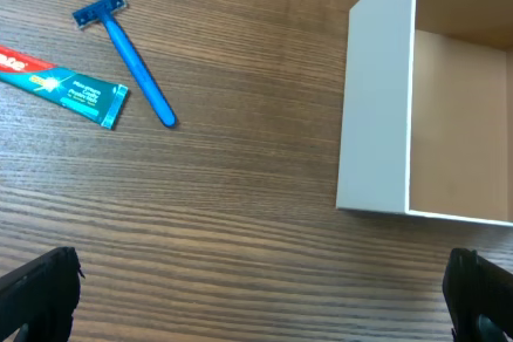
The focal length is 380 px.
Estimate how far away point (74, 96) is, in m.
0.278
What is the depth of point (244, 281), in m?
0.297
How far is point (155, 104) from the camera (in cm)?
29.2
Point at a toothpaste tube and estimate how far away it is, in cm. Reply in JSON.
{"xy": [18, 68], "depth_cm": 26.8}
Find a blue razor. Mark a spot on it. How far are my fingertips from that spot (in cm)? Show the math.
Where the fingertips would meet: pixel (260, 266), depth ≈ 9.5 cm
Blue razor: pixel (129, 54), depth ≈ 28.9 cm
Forward = object depth - fingertip depth = 28.9 - 9.5 = 19.4 cm
Right of the fingertips ≈ -10.2 cm
Down from the fingertips ≈ -9.3 cm
Total distance = √(forward² + right² + down²) = √(19.4² + (-10.2)² + (-9.3)²) = 23.8 cm
